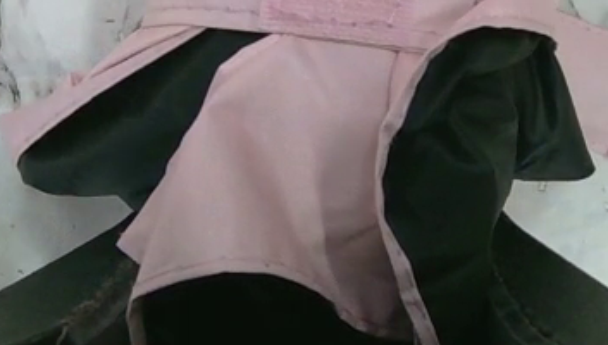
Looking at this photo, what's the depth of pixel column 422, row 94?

Around 0.083 meters

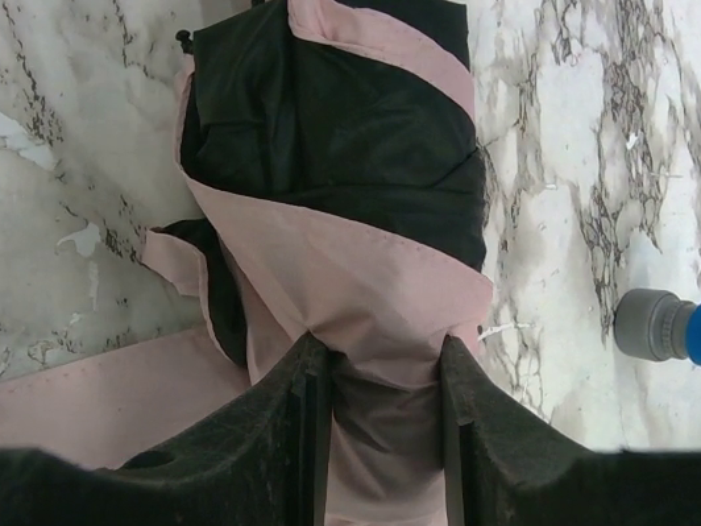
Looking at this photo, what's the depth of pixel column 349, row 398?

Around 0.130 meters

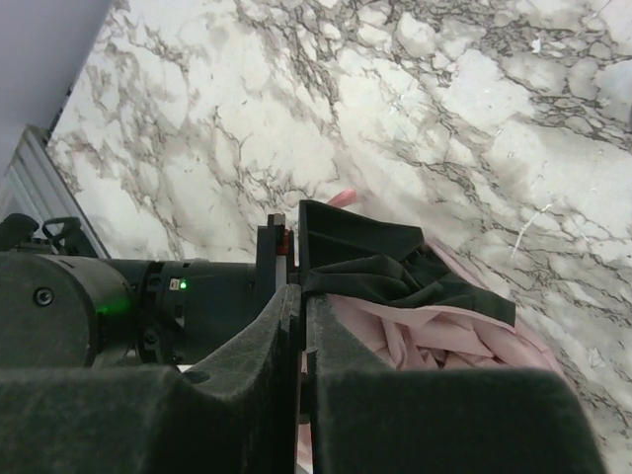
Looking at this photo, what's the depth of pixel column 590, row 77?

Around 0.250 meters

